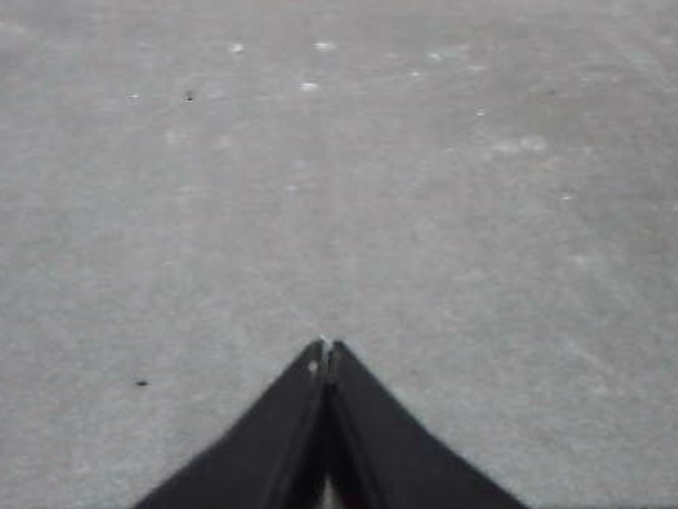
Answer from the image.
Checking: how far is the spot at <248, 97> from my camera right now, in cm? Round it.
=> 47 cm.
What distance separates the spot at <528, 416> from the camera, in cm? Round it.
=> 27 cm.
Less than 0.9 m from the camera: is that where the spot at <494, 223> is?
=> Yes.
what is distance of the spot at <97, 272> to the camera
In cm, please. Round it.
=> 33 cm.
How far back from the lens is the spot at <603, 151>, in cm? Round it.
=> 42 cm.
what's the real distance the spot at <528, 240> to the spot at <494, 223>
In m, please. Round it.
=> 0.02 m.
